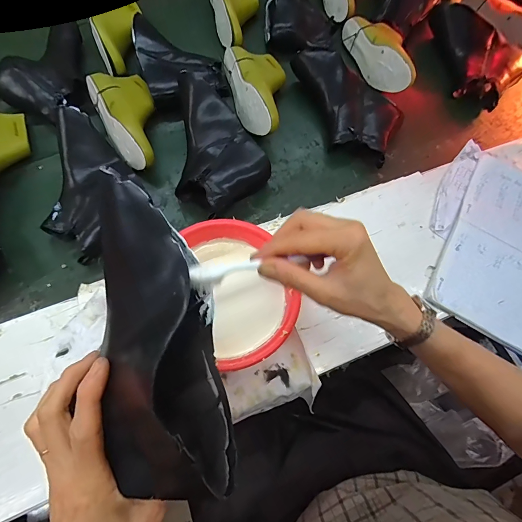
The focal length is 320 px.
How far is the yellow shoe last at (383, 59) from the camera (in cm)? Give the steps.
Edge pixels: (356, 15), (401, 91)
Actual size ≈ 18.9 cm
Size in the image = √((401 - 356)² + (91 - 15)²) = 88 px
Depth = focal length × actual size / size in the image = 320 × 18.9 / 88 = 68.7 cm
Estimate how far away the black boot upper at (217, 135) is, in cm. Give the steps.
Edge pixels: (211, 85), (211, 217)
Actual size ≈ 23.0 cm
Size in the image = 217 - 85 = 132 px
Depth = focal length × actual size / size in the image = 320 × 23.0 / 132 = 55.8 cm
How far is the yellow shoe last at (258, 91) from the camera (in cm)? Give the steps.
Edge pixels: (238, 46), (263, 136)
Actual size ≈ 18.2 cm
Size in the image = √((263 - 238)² + (136 - 46)²) = 93 px
Depth = focal length × actual size / size in the image = 320 × 18.2 / 93 = 62.6 cm
